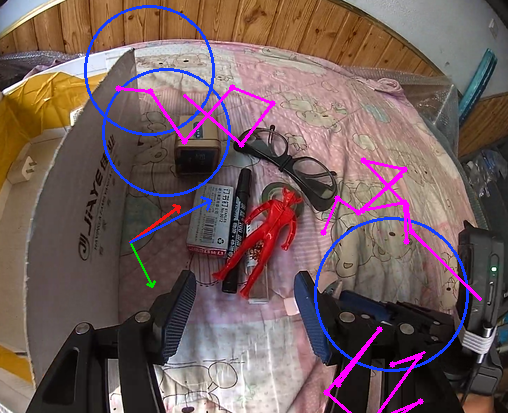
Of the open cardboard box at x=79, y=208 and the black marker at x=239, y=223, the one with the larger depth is the black marker.
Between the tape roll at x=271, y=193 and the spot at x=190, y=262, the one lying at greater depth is the tape roll at x=271, y=193.
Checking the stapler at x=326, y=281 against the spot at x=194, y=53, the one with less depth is the stapler at x=326, y=281.
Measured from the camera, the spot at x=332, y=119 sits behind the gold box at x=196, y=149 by 151 millimeters.
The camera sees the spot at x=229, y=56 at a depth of 417 millimeters.
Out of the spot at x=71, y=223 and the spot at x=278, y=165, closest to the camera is the spot at x=71, y=223.
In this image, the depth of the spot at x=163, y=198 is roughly 213 millimeters.
